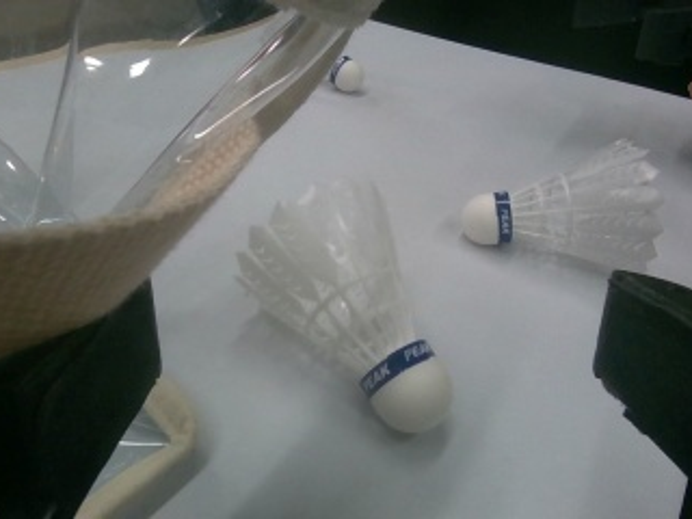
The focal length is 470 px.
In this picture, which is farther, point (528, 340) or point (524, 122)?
point (524, 122)

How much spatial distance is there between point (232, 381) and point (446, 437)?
0.075 m

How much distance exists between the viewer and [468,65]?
49.2cm

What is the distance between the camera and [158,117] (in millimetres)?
327

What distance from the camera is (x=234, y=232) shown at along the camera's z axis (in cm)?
23.0

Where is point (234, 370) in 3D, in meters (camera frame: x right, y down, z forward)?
(-0.040, 0.040, 0.166)

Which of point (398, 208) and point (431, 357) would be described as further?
point (398, 208)

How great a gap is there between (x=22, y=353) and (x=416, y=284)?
170mm

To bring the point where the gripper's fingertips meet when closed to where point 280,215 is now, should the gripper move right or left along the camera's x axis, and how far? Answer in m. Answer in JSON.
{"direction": "left", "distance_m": 0.027}

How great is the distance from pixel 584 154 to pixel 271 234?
279mm

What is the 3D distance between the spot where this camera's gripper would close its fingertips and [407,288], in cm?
9.9

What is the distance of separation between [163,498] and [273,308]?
0.067 meters

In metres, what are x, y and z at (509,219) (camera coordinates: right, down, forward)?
(0.077, -0.019, 0.224)

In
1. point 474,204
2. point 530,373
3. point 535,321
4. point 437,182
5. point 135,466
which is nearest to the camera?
point 135,466

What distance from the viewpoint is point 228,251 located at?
219 millimetres

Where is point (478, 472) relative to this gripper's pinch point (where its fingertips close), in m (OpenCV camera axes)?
(0.036, 0.058, 0.032)

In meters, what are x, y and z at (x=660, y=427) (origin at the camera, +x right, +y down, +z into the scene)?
(0.049, 0.026, 0.074)

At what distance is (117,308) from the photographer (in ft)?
0.239

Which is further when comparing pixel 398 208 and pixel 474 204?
pixel 398 208

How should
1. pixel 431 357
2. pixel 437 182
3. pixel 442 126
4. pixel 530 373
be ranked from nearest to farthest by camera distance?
pixel 431 357 < pixel 530 373 < pixel 437 182 < pixel 442 126

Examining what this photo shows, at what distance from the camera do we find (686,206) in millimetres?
296

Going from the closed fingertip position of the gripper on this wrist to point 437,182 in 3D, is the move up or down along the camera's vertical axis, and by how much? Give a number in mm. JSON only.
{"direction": "up", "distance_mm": 55}

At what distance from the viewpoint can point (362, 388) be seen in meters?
0.151

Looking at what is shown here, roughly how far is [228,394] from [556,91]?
43.2 centimetres

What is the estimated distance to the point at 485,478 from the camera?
0.475 ft

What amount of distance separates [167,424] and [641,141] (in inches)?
15.43

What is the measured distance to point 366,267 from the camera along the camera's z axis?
15.7 centimetres
